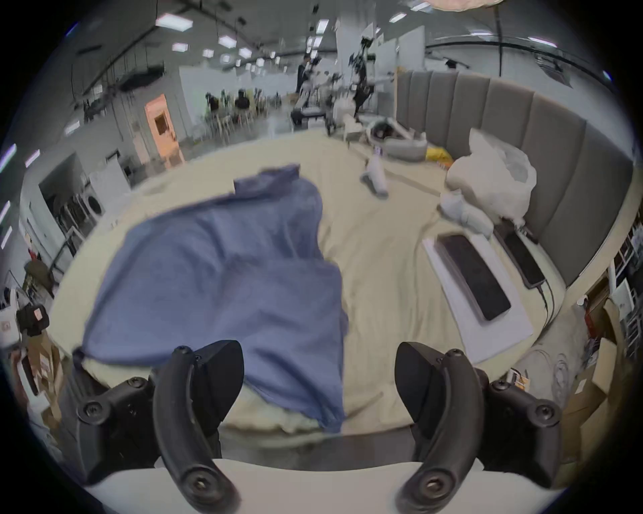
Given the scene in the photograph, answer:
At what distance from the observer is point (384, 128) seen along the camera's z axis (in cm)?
62.6

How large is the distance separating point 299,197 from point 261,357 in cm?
32.1

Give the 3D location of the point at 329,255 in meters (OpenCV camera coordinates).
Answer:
(0.013, -0.004, 0.300)

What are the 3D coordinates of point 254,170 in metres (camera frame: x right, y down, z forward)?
(-0.226, -0.291, 0.568)

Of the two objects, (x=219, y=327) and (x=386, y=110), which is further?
(x=386, y=110)

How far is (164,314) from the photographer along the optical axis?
24.1cm

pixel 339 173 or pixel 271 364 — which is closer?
pixel 271 364

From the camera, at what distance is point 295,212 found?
0.36 meters

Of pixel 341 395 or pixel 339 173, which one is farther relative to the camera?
pixel 339 173

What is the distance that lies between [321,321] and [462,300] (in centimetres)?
20.5

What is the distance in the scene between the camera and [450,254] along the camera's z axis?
0.887 ft

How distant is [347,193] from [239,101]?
6.53 metres

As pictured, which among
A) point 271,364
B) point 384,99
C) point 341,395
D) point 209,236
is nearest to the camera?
point 341,395

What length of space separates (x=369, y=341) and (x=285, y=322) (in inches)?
4.12

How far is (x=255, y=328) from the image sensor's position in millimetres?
219

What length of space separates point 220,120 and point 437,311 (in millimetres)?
6532

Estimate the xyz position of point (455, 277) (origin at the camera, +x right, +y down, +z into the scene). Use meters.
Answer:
(0.207, 0.032, 0.248)

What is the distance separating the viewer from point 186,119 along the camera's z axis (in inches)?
165.08

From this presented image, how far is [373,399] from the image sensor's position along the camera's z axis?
16.2cm

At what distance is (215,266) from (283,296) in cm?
14.6

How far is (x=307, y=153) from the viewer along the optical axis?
628 mm

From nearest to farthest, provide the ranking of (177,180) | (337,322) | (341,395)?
(341,395) → (337,322) → (177,180)

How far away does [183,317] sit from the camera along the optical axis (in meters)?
0.24
